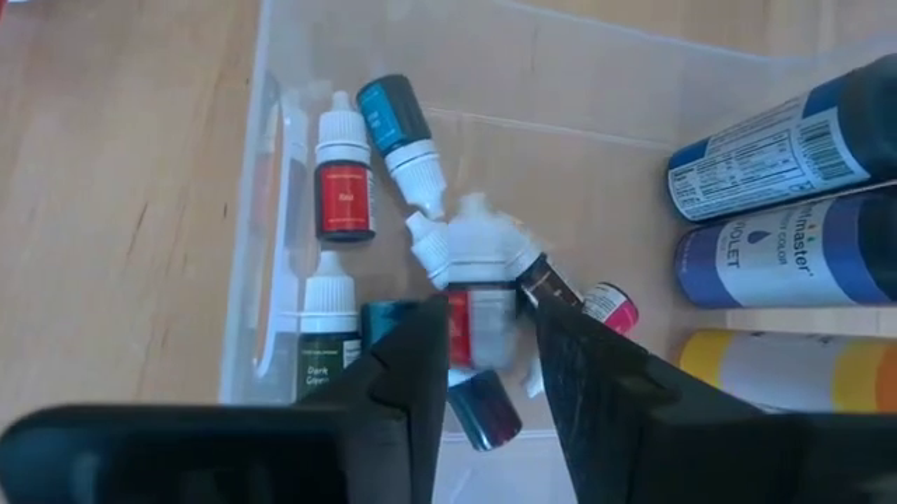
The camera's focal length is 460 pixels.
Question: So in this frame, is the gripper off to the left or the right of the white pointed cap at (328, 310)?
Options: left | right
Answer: right

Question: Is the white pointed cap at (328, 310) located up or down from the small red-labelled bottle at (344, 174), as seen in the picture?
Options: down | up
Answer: down

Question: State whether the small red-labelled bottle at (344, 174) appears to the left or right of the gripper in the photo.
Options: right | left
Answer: left

